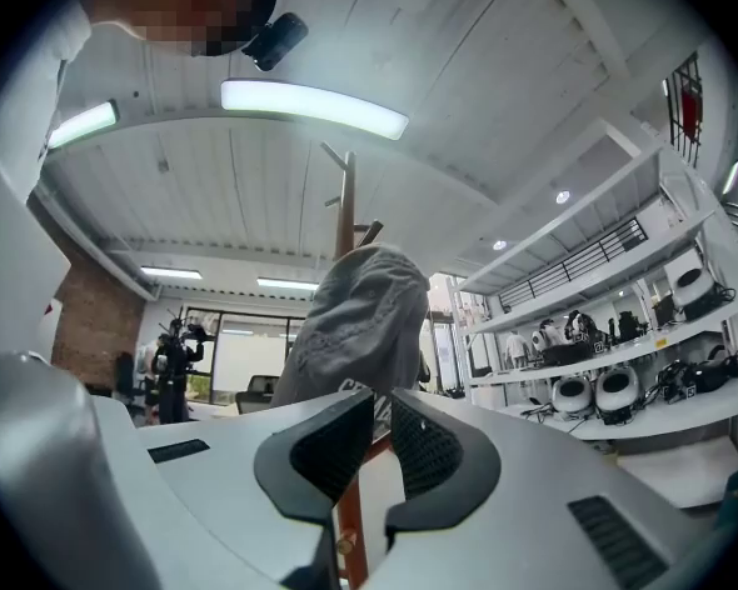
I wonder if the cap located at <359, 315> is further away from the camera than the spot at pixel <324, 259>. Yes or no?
No
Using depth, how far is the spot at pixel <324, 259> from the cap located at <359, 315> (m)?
About 2.833 m, straight-line.
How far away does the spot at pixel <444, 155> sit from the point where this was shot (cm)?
139.7 cm, roughly.
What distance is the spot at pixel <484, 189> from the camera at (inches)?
Around 64.3 in.
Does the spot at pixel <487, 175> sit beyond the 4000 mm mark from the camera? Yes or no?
No
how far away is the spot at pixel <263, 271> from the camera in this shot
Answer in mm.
Somewhere near 2978 mm.
